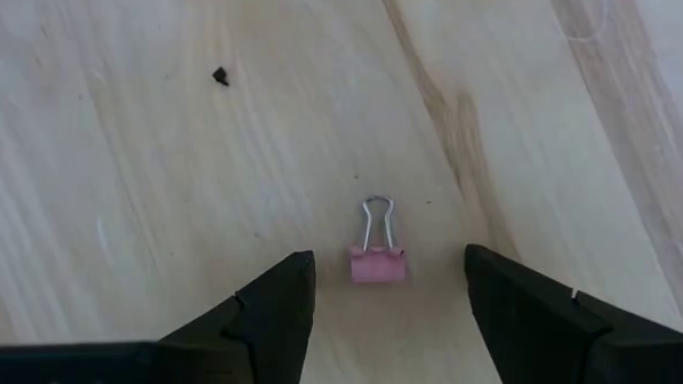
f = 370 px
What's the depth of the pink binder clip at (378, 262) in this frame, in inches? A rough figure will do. Looks like 4 in.
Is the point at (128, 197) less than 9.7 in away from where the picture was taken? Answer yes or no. Yes.
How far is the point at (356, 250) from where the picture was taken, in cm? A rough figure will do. I'd estimate 10 cm.
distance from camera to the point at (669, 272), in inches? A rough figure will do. About 4 in.
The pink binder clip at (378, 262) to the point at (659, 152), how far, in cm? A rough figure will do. Approximately 8 cm.
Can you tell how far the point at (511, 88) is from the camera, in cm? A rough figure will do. Approximately 10 cm.
